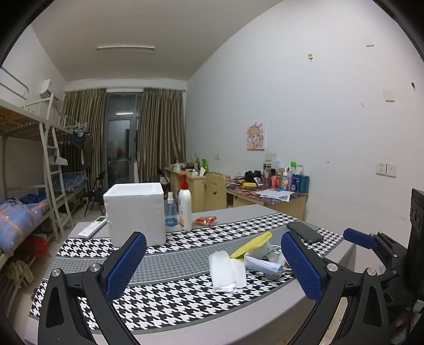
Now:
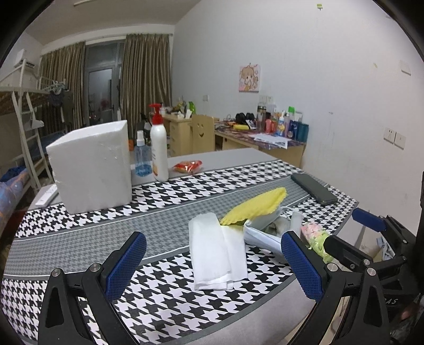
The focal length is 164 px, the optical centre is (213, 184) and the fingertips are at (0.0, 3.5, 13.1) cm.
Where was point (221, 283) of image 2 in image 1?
[229, 288]
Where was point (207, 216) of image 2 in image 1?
[221, 253]
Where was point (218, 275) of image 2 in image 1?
[227, 284]
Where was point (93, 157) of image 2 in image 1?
[141, 209]
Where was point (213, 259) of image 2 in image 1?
[224, 276]
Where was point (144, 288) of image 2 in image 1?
[179, 292]
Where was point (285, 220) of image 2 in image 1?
[274, 254]
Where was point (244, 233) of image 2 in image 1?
[245, 261]
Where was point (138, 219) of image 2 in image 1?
[172, 255]
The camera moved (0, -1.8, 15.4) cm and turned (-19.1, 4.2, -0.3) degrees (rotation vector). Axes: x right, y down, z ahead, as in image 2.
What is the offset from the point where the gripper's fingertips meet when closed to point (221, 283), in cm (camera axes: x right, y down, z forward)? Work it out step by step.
In image 1: (229, 288)
Lens distortion: too large to triangulate
Depth ≈ 17.6 cm
Right of the camera ≈ 1.0 cm
Down from the camera ≈ 12.2 cm
From the fingertips = (right, down, depth) − fingertips = (1.0, 12.2, 17.6) − (0.0, 3.5, 13.1) = (1.0, 8.7, 4.5) cm
Between the fingers? no
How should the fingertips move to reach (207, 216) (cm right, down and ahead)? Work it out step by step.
In image 1: (221, 253)
Lens distortion: too large to triangulate
Depth ≈ 27.6 cm
Right of the camera = (x − centre x) × depth ÷ focal length = (207 − 213) × 27.6 ÷ 164 = -1.0 cm
Down from the camera = (y − centre y) × depth ÷ focal length = (216 − 184) × 27.6 ÷ 164 = 5.4 cm
From the fingertips = (right, down, depth) − fingertips = (-1.0, 5.4, 27.6) − (0.0, 3.5, 13.1) = (-1.0, 1.9, 14.5) cm
Between the fingers? no
